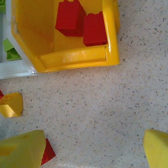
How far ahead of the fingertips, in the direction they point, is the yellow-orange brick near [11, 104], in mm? 119 mm
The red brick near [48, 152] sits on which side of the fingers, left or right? left
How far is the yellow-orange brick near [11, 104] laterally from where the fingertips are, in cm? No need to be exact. 14 cm to the left
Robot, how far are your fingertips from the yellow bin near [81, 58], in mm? 110 mm
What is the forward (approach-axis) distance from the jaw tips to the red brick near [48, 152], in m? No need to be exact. 0.08 m
